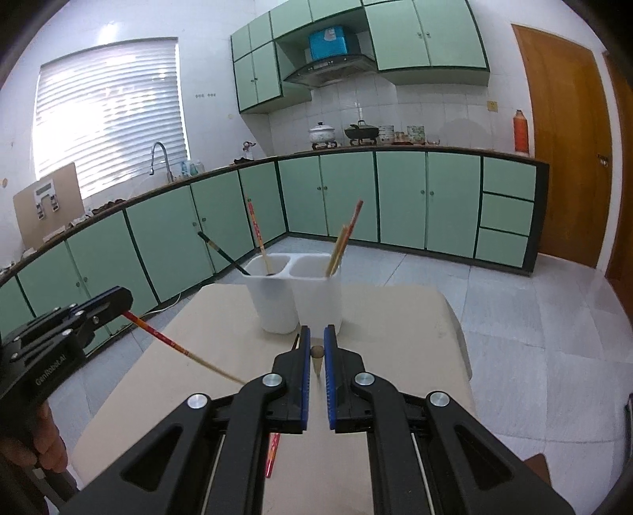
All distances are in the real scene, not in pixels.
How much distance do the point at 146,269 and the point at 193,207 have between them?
521 millimetres

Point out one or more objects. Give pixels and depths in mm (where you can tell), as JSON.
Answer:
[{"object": "white holder", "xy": [300, 292], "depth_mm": 350}, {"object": "plain bamboo chopstick", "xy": [317, 356]}]

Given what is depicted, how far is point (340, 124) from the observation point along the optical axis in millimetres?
2050

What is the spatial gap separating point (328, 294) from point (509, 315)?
1197 millimetres

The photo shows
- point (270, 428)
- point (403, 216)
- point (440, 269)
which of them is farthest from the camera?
point (403, 216)

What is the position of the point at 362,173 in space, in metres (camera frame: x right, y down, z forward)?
(0.330, -0.694, 1.629)

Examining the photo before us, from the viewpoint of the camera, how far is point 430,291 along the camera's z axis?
1.509ft

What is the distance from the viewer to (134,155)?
1399mm

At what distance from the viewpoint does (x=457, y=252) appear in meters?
1.477

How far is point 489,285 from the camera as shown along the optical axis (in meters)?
1.218

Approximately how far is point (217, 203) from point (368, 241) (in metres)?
1.185

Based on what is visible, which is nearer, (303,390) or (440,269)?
(303,390)

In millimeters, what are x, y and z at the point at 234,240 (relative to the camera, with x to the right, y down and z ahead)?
(-646, -230, 1817)

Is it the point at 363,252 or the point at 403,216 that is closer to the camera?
the point at 403,216

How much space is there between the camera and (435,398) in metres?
0.065

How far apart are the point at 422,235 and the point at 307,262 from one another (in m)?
1.435

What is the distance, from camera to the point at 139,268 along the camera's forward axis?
124.8 centimetres

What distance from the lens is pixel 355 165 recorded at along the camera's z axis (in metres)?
1.632
